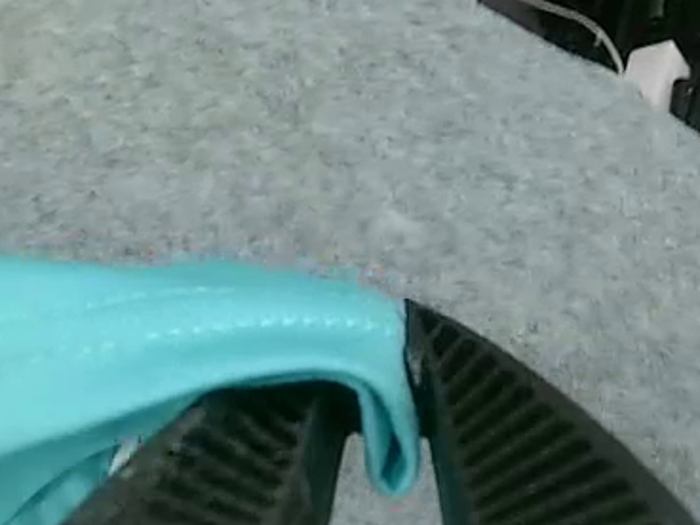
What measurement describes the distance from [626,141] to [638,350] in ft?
0.269

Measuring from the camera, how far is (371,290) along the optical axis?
27.3cm

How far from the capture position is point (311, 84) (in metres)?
0.291

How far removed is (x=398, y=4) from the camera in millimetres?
311

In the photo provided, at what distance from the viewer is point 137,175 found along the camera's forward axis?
26.6cm

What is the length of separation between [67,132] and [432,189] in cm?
11.5

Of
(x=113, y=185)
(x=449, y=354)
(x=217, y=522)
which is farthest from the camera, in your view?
(x=113, y=185)

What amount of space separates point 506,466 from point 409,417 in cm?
2.5

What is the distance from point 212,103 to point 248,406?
0.610ft

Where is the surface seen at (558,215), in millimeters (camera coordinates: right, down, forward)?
(74, -16, 300)

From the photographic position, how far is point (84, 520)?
0.092 metres

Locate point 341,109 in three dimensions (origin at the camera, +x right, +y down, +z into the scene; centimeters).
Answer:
(-0.3, -5.2, 29.1)

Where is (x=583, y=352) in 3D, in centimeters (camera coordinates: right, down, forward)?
(7.7, 3.0, 28.6)

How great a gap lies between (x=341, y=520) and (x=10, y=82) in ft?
0.523

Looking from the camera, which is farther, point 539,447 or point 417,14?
point 417,14

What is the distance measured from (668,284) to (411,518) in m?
0.126

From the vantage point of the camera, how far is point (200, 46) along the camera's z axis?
285 mm

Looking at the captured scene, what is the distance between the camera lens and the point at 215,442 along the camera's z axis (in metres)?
0.102

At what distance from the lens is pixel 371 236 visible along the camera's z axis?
0.279 m

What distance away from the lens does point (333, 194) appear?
28.0 centimetres

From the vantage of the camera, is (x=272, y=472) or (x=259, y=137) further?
(x=259, y=137)

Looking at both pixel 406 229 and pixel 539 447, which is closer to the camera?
pixel 539 447

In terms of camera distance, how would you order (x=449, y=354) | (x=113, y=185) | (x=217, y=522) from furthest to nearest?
(x=113, y=185) > (x=449, y=354) > (x=217, y=522)
